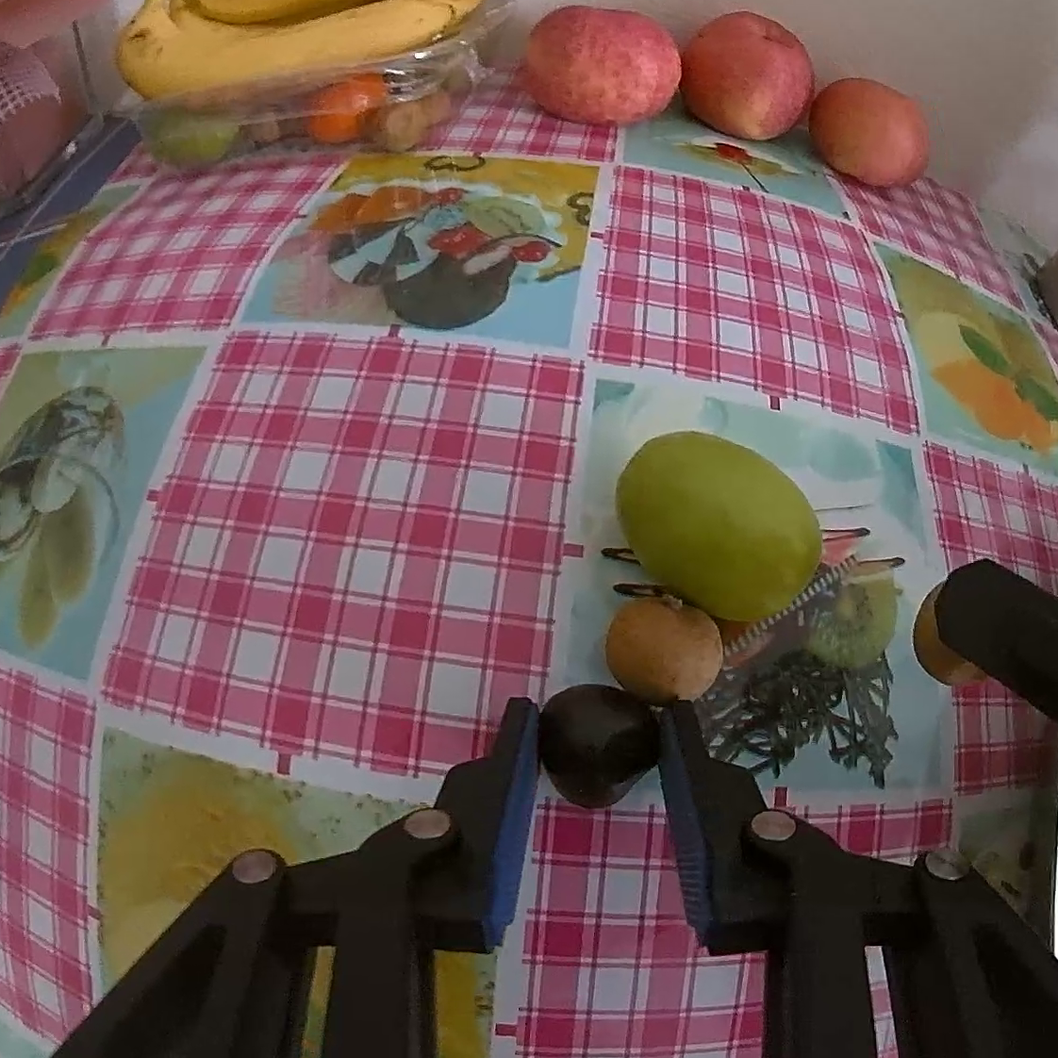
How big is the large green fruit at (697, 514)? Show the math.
Physical size ≈ 5.1 cm
Endpoints: (621, 470), (811, 580)
Apparent size = sqrt((811 - 621)^2 + (580 - 470)^2) = 220 px
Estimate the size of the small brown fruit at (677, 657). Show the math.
Physical size ≈ 2.7 cm
Endpoints: (608, 624), (716, 676)
Apparent size = sqrt((716 - 608)^2 + (676 - 624)^2) = 120 px
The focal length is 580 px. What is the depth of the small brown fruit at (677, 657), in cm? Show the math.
Depth = focal length * physical size / apparent size = 580 * 2.7 / 120 = 13.1 cm
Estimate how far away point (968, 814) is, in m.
0.139
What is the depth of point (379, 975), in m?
0.049
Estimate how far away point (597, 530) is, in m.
0.153
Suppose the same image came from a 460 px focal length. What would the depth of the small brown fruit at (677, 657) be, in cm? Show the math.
Depth = focal length * physical size / apparent size = 460 * 2.7 / 120 = 10.3 cm
